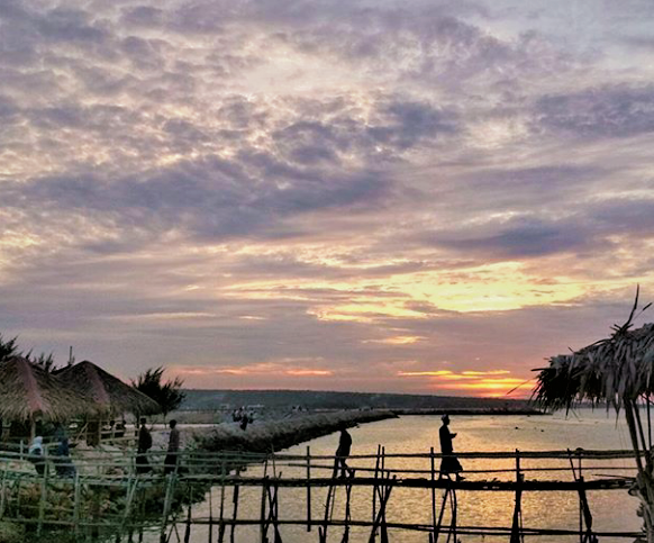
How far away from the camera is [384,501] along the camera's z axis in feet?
56.8

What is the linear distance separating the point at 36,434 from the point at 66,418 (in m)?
4.80

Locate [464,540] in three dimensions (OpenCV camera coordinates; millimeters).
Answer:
(3495, 6822, 20788)

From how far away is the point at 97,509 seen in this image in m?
19.7

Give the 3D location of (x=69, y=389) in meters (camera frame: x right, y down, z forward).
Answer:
(-7.49, 3.42, 23.51)

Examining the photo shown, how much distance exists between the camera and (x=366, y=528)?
75.9 feet

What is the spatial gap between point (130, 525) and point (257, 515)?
863 cm

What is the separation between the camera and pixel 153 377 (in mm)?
43399

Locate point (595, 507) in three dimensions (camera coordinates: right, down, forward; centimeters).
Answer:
(1013, 892, 3094)

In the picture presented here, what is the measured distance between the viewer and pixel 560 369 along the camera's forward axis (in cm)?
1057

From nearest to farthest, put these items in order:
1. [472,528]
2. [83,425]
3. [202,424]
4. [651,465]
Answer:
[651,465], [472,528], [83,425], [202,424]

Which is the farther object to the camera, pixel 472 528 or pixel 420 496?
pixel 420 496

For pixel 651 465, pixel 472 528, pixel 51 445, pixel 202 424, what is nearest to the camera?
pixel 651 465

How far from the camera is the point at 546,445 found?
6832 centimetres

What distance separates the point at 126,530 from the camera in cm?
1959

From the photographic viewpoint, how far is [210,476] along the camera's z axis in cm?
1803

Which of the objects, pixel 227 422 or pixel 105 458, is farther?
pixel 227 422

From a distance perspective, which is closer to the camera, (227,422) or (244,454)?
(244,454)

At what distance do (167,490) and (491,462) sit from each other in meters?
34.8

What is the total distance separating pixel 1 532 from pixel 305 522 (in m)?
6.69

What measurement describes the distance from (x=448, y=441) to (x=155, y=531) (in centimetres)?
766

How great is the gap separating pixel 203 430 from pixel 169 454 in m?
28.3

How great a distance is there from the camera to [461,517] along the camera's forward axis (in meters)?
27.6
